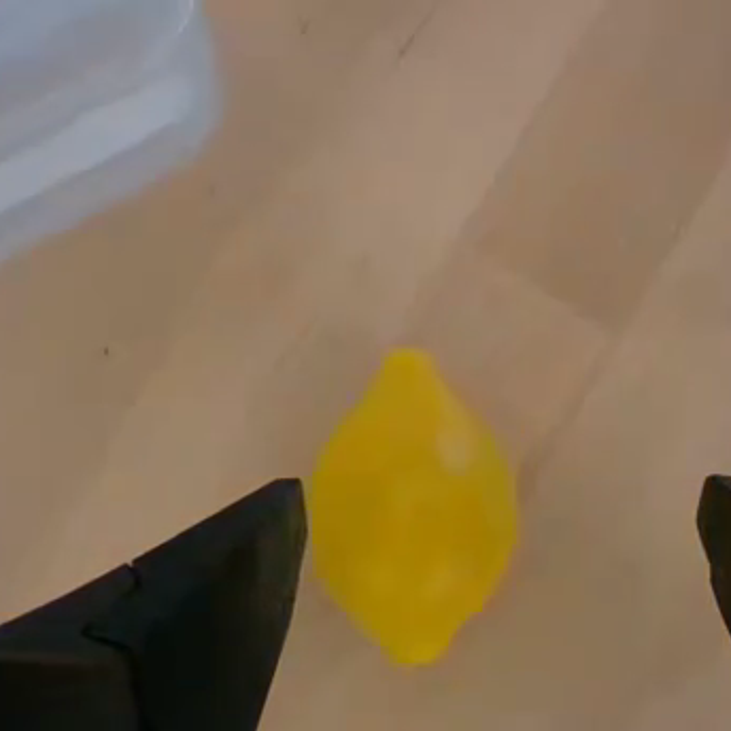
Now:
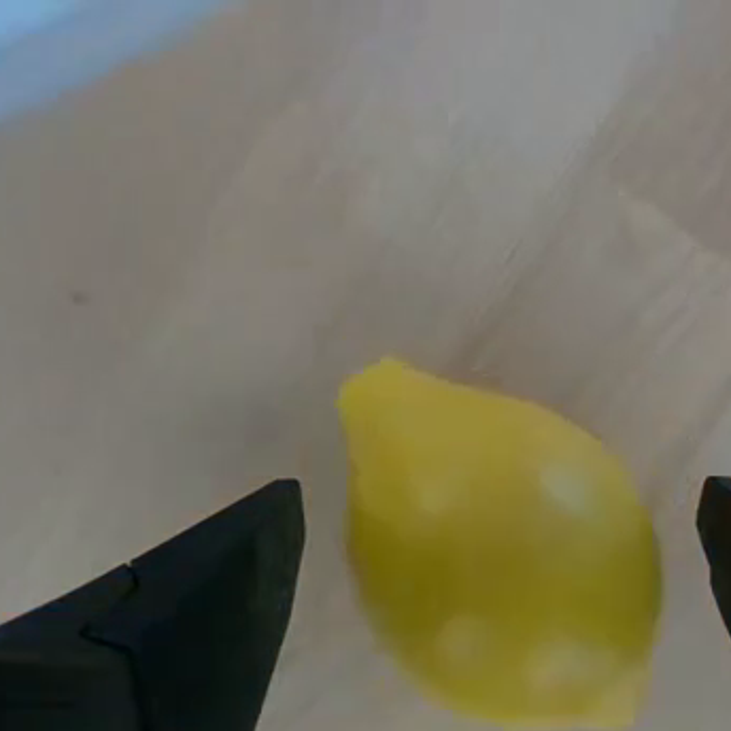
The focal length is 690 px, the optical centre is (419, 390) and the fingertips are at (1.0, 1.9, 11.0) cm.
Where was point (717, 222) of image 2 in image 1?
[561, 278]
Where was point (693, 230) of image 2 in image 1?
[542, 284]
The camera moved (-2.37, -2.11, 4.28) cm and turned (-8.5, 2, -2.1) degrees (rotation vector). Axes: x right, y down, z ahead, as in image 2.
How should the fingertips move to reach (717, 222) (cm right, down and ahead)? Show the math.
Same point in image 1: (561, 278)
Lens distortion: small
Corrected for the turn = (561, 278) rotated by (8.5, -2, 2.1) degrees = (547, 176)
Parallax in x = 547 − 717 = -170 px
Pixels from centre = 547 − 419 = 128 px
Depth = (focal length × move right − pixels from centre × move ahead) / parallax = (690 × (-2.37) − 128 × 4.28) / (-170) = (-1635.3 − 547.84) / (-170) = -2183.14 / (-170) = 12.8 cm
Right of the camera = (x − centre x) × depth / focal length = (717 − 419) × 12.8 / 690 = 5.5 cm
Down from the camera = (y − centre y) × depth / focal length = (222 − 390) × 12.8 / 690 = -3.1 cm
From the fingertips = (right, down, depth) − fingertips = (5.5, -3.1, 12.8) − (1.0, 1.9, 11.0) = (4.5, -5.0, 1.8) cm
Between the fingers? no
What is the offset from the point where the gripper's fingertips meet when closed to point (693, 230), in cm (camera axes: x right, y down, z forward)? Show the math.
Same point in image 1: (542, 284)
Lens distortion: small
Corrected for the turn = (542, 284) rotated by (8.5, -2, 2.1) degrees = (527, 181)
Parallax in x = 527 − 693 = -166 px
Pixels from centre = 527 − 419 = 108 px
Depth = (focal length × move right − pixels from centre × move ahead) / parallax = (690 × (-2.37) − 108 × 4.28) / (-166) = (-1635.3 − 462.24) / (-166) = -2097.54 / (-166) = 12.6 cm
Right of the camera = (x − centre x) × depth / focal length = (693 − 419) × 12.6 / 690 = 5.0 cm
Down from the camera = (y − centre y) × depth / focal length = (230 − 390) × 12.6 / 690 = -2.9 cm
From the fingertips = (right, down, depth) − fingertips = (5.0, -2.9, 12.6) − (1.0, 1.9, 11.0) = (4.0, -4.8, 1.6) cm
Between the fingers? no
